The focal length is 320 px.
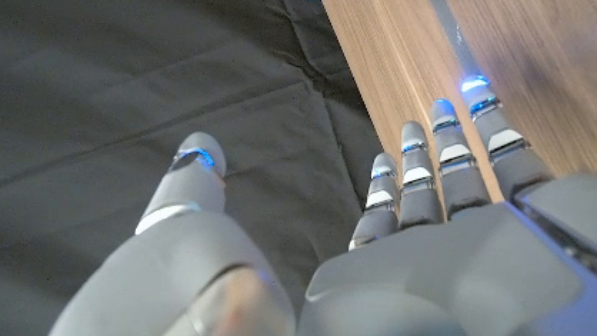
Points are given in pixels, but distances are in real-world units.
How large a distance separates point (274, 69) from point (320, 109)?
0.340 ft

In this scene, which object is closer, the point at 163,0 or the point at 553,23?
the point at 553,23

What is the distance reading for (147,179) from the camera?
1.826ft

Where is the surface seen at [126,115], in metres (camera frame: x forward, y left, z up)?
(0.564, 0.276, 0.082)

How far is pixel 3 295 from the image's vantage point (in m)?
0.544

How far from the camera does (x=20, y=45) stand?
57.5cm

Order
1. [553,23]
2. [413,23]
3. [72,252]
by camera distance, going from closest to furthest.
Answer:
[553,23] → [413,23] → [72,252]

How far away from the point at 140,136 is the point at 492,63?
52.9 centimetres

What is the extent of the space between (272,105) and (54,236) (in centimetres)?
37.6

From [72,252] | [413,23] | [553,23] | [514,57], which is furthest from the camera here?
[72,252]

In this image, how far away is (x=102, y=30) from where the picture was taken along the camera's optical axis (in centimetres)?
57.5

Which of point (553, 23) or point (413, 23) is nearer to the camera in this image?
point (553, 23)

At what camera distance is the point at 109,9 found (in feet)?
1.896

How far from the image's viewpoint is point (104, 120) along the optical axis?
564 mm

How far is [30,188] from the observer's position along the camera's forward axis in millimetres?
557

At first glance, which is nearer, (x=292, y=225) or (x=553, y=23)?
(x=553, y=23)

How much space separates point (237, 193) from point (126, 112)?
8.59 inches

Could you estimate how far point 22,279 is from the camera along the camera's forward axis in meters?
0.545

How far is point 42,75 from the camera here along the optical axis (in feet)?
1.872

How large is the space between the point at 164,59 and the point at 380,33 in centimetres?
38.0

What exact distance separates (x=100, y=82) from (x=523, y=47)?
607mm

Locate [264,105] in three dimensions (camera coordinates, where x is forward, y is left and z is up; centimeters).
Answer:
(56.3, 5.5, 10.2)

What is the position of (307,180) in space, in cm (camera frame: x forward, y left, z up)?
(55.4, -2.0, -2.0)
